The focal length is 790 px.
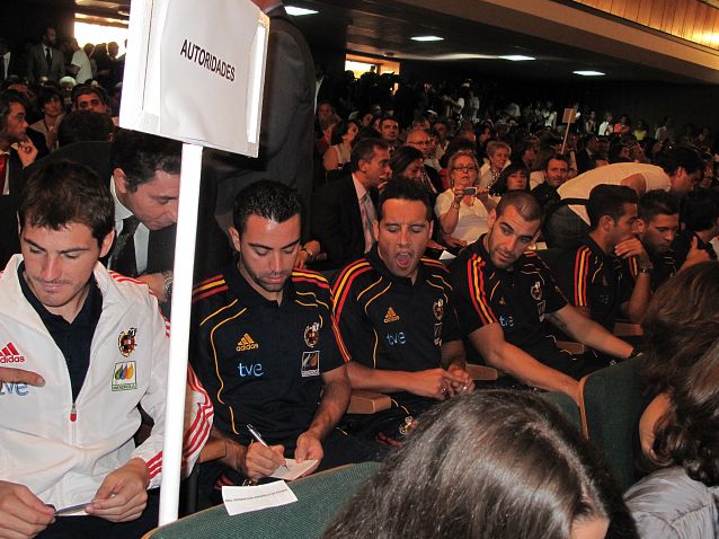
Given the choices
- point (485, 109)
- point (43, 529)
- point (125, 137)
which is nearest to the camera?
point (43, 529)

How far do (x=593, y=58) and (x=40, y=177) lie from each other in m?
13.4

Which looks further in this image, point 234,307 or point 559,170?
point 559,170

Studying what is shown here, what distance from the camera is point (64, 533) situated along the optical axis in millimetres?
1722

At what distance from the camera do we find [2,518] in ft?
4.96

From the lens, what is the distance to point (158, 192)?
89.0 inches

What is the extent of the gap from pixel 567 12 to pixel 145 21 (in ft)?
37.7

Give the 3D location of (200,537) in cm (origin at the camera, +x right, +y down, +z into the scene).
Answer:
(-25, 41, 122)

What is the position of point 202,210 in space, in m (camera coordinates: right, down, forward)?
(-0.52, -0.20, 2.59)

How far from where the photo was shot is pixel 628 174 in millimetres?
5493

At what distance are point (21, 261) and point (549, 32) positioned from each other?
1074 cm

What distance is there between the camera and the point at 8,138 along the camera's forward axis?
4.40m

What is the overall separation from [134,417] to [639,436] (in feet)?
4.01

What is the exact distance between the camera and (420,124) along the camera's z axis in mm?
8993

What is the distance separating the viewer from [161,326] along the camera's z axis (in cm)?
203

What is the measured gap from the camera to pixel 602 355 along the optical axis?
389 centimetres

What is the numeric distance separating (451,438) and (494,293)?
240 cm

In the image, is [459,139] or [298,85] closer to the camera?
[298,85]

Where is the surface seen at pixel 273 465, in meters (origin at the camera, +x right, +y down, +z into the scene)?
(-0.22, 0.51, 2.05)

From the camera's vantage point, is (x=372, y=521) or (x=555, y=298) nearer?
(x=372, y=521)

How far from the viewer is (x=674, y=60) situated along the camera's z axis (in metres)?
15.3

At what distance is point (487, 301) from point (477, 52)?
12.4m

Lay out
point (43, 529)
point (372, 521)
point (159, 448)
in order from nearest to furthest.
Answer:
point (372, 521), point (43, 529), point (159, 448)
